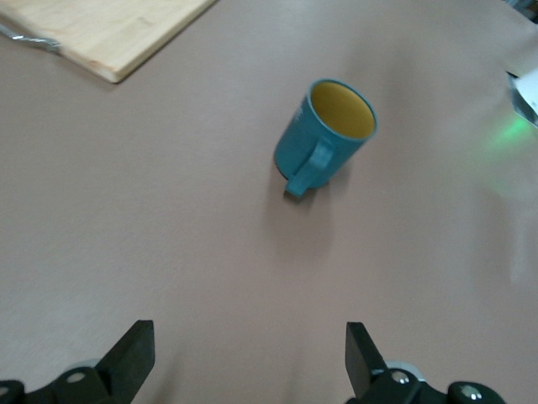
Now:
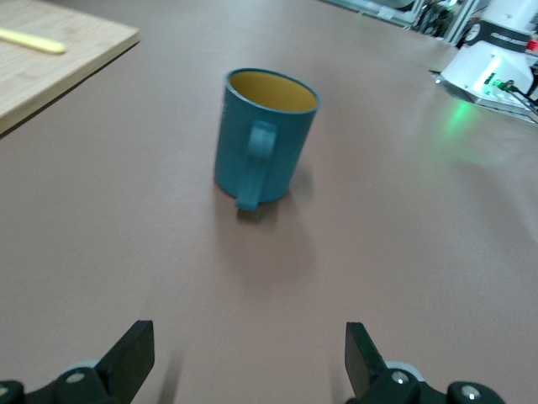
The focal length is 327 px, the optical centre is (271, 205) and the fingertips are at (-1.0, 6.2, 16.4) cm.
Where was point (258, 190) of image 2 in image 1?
[307, 185]
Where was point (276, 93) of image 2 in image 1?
[343, 113]
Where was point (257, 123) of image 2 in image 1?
[322, 139]
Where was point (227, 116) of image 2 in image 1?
[300, 121]
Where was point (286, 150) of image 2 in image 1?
[337, 160]
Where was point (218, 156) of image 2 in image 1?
[283, 143]
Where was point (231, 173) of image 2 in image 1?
[290, 161]
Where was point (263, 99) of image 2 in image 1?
[332, 118]
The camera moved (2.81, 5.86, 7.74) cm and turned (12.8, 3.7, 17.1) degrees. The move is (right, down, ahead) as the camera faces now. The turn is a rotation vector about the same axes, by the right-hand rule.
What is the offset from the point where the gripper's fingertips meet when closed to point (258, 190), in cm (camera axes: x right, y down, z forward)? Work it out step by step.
In image 1: (307, 185)
Lens distortion: small
Without the rotation = (307, 185) rotated by (-12.8, -3.7, -17.1) degrees = (290, 251)
Shift in y = 251 - 190 = 61 px
Pixels from centre = 251 - 205 = 46 px
Depth = (focal length · move down - pixels from centre · move ahead) / shift = (327 · 5.86 - 46 · 7.74) / 61 = (1916.22 - 356.04) / 61 = 1560.18 / 61 = 25.6 cm
Right of the camera = (x - centre x) · depth / focal length = (258 - 271) · 25.6 / 327 = -1.0 cm
Down from the camera = (y - centre y) · depth / focal length = (190 - 205) · 25.6 / 327 = -1.2 cm
From the fingertips = (right, down, depth) - fingertips = (-1.0, -1.2, 25.6) - (-1.0, 6.2, 16.4) = (0.0, -7.4, 9.2) cm
Between the fingers? no
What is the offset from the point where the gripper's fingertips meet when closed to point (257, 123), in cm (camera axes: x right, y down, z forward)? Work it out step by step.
In image 1: (322, 139)
Lens distortion: small
Without the rotation = (322, 139) rotated by (-12.8, -3.7, -17.1) degrees = (290, 204)
Shift in y = 204 - 123 = 81 px
Pixels from centre = 204 - 205 = -1 px
Depth = (focal length · move down - pixels from centre · move ahead) / shift = (327 · 5.86 - (-1) · 7.74) / 81 = (1916.22 - (-7.74)) / 81 = 1923.96 / 81 = 23.8 cm
Right of the camera = (x - centre x) · depth / focal length = (257 - 271) · 23.8 / 327 = -1.0 cm
Down from the camera = (y - centre y) · depth / focal length = (123 - 205) · 23.8 / 327 = -6.0 cm
From the fingertips = (right, down, depth) - fingertips = (-1.0, -6.0, 23.8) - (-1.0, 6.2, 16.4) = (0.0, -12.2, 7.4) cm
Between the fingers? no
